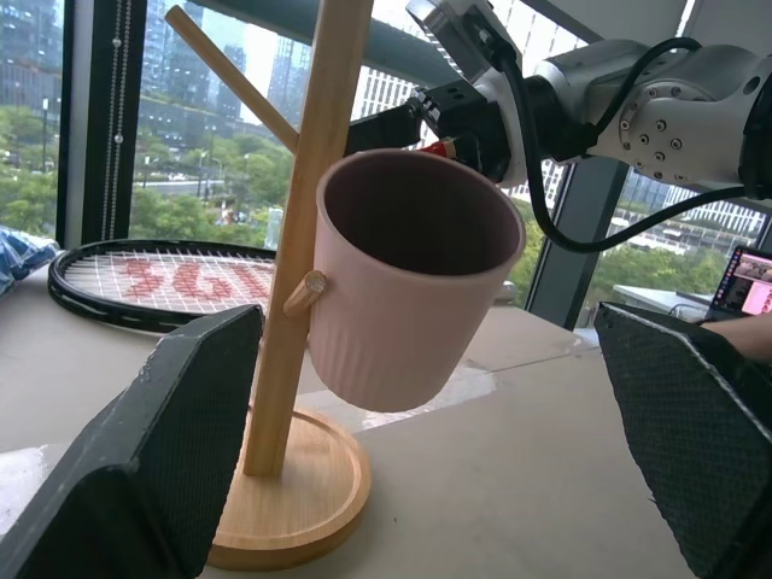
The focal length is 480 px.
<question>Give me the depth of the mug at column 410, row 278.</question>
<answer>14.4 cm</answer>
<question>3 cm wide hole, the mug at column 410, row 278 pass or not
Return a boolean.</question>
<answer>false</answer>
